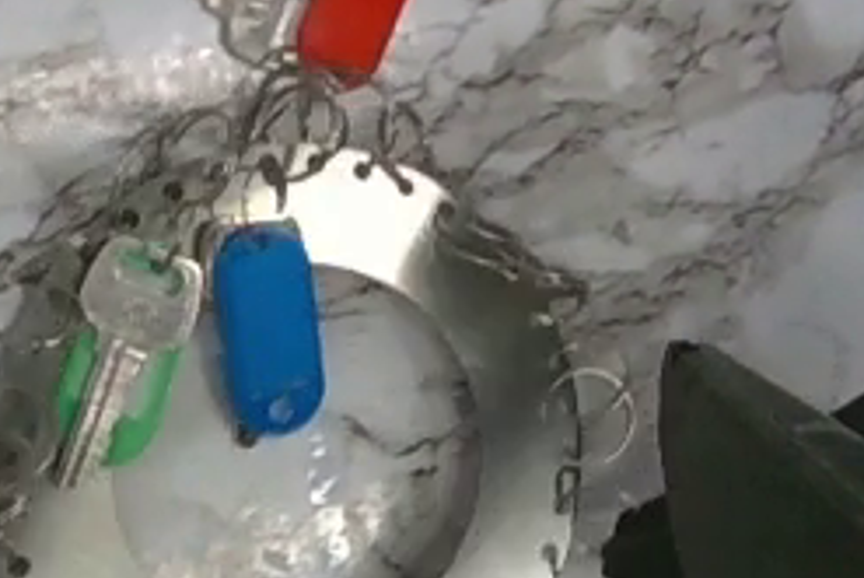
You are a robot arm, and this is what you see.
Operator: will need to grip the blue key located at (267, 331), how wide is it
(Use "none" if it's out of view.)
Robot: approximately 0.9 inches
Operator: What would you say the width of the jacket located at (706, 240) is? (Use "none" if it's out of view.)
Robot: none
